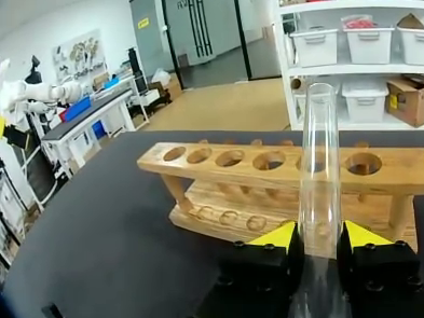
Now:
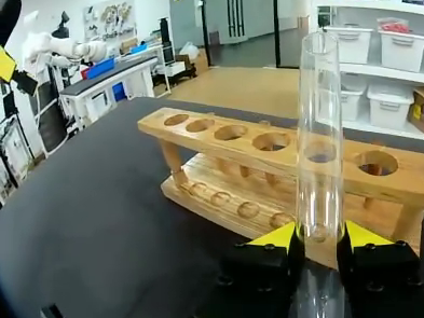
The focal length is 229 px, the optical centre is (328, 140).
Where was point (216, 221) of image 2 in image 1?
[229, 239]
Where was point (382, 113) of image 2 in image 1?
[359, 109]
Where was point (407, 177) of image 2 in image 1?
[390, 172]
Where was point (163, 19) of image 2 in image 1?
[131, 50]
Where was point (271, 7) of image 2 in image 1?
[235, 21]
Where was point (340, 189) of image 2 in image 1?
[338, 194]
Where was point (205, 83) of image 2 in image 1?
[180, 107]
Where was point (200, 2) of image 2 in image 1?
[164, 27]
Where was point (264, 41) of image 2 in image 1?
[233, 56]
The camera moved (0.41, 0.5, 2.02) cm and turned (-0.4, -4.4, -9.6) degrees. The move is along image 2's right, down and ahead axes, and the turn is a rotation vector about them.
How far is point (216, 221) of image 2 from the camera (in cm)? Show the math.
Match in image 1: (229, 239)
Lens distortion: too large to triangulate
Depth ≈ 16.8 cm
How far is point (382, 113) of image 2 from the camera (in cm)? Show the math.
Match in image 1: (359, 109)
Lens distortion: small
Without the rotation = (359, 109) rotated by (0.4, 4.4, 9.6) degrees = (382, 114)
Parallax in y = 114 - 113 = 1 px, too small to triangulate
Depth ≈ 143.8 cm
